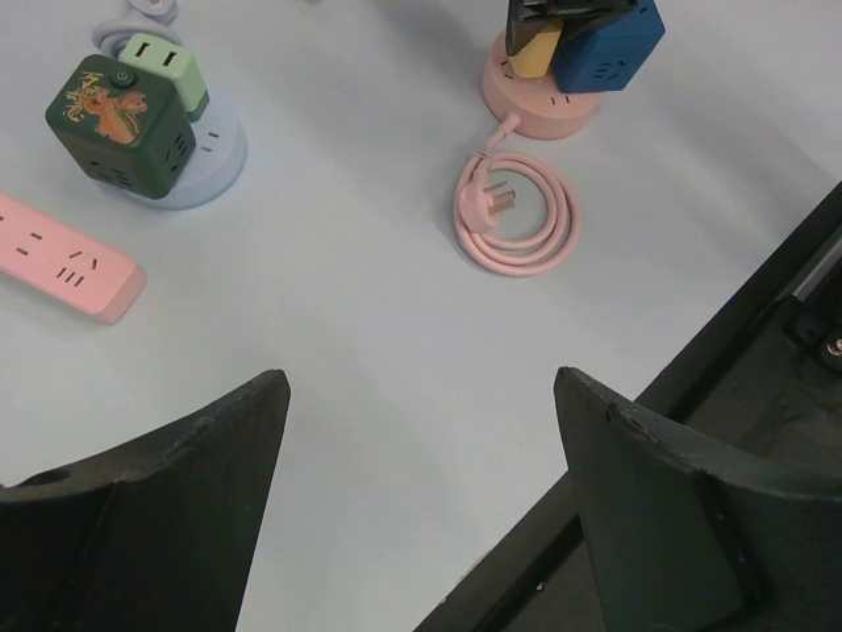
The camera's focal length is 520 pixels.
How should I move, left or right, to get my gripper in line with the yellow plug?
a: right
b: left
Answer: a
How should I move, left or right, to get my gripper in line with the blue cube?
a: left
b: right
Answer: b
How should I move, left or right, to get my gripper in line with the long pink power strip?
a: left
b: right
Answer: a
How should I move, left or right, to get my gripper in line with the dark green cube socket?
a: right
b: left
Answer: b
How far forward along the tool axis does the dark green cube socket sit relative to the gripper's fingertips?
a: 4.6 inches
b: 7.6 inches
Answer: b
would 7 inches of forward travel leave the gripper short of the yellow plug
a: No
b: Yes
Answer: b
